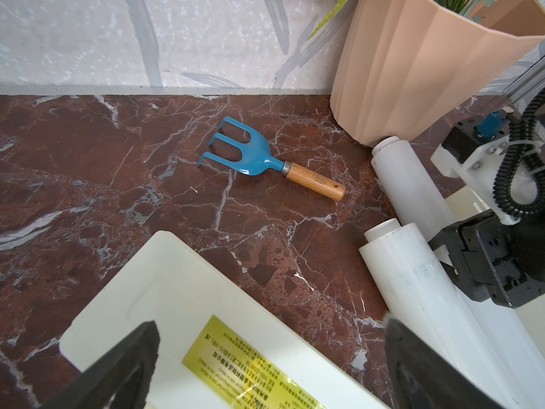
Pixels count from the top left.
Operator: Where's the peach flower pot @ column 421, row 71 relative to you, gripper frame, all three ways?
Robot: Right 6.5 inches; up 3.8 inches; forward 8.6 inches.
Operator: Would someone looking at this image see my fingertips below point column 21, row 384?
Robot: No.
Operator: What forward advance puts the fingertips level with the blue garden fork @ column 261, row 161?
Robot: 8.9 inches.
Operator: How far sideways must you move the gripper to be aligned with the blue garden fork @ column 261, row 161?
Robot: Left 0.4 inches.
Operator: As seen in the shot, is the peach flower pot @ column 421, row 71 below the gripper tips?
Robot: No.
